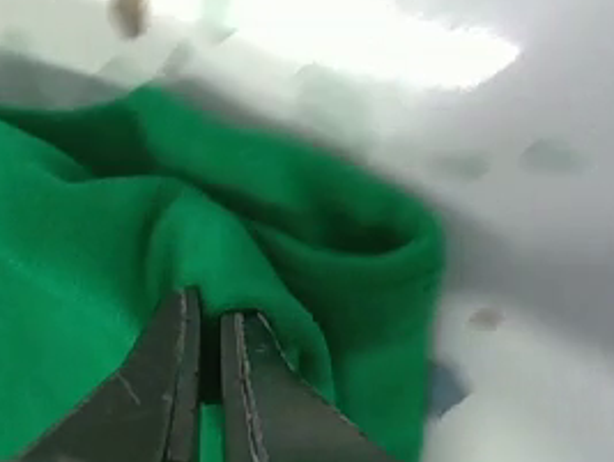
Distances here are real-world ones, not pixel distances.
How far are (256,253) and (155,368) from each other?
0.165 feet

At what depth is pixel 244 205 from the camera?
16.3 cm

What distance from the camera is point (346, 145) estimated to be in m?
0.157

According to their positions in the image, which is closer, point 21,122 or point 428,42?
point 428,42

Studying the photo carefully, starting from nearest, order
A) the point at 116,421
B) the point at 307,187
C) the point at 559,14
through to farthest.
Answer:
1. the point at 116,421
2. the point at 559,14
3. the point at 307,187

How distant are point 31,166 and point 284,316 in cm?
6.1

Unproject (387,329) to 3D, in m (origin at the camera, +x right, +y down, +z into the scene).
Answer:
(0.013, 0.017, 0.158)

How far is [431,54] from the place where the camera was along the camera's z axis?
0.141 meters

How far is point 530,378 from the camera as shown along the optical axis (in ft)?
0.518

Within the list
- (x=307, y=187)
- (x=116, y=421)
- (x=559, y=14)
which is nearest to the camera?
(x=116, y=421)

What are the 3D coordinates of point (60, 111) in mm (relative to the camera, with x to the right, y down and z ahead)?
(-51, -25, 181)

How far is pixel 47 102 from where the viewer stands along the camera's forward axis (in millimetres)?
195

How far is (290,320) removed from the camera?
14.2cm

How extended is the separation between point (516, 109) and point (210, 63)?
0.188ft

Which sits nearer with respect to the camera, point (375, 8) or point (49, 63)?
point (375, 8)

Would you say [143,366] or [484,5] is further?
[484,5]

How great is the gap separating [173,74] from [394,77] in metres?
0.047

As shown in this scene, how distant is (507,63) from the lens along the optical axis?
0.135 metres

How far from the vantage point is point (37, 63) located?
191 millimetres

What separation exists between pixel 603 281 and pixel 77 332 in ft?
0.301

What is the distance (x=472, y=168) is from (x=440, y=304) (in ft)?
0.090

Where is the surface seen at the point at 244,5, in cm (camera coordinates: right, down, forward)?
(-1.1, -3.9, 15.5)

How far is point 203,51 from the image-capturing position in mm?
165
